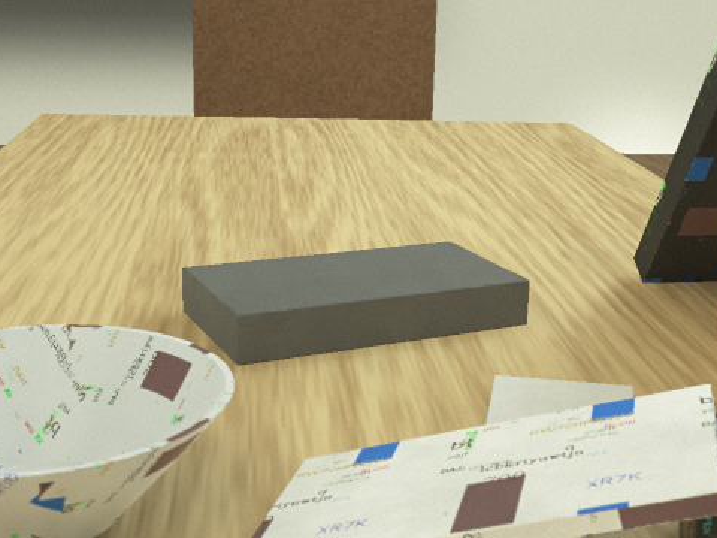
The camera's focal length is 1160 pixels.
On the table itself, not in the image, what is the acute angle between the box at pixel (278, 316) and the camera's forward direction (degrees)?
65

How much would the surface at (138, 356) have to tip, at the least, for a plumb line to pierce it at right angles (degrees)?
50

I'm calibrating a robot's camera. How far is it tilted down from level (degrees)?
16

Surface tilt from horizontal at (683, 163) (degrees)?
89

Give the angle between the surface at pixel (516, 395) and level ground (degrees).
0

